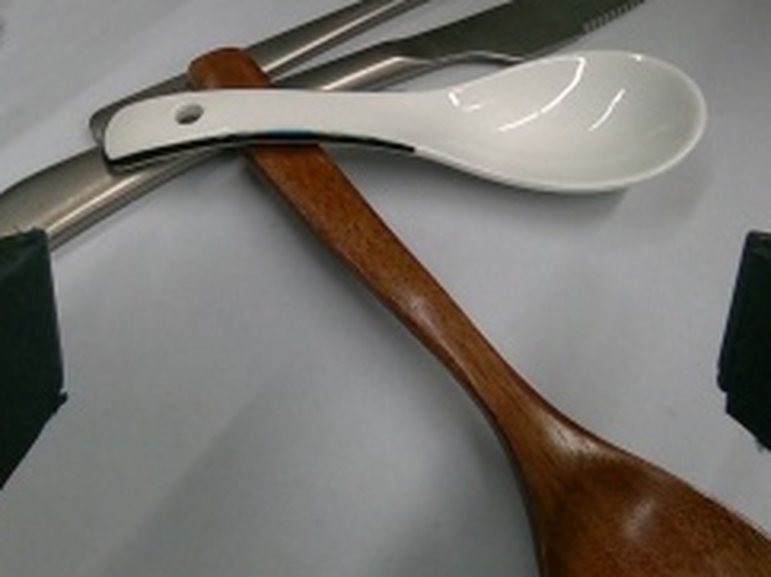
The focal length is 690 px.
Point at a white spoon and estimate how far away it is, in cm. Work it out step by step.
Pixel: (575, 122)
Edge pixels: (109, 121), (702, 121)
Size in pixels = 702 − 109 = 593 px
Actual size ≈ 13.1 cm
Depth = focal length × actual size / size in pixels = 690 × 13.1 / 593 = 15.2 cm
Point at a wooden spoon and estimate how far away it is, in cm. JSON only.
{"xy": [635, 533], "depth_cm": 10.5}
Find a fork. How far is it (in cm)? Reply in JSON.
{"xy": [71, 192], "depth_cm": 15.2}
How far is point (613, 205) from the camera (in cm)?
16.4
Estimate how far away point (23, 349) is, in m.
0.076
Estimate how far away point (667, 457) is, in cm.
12.9
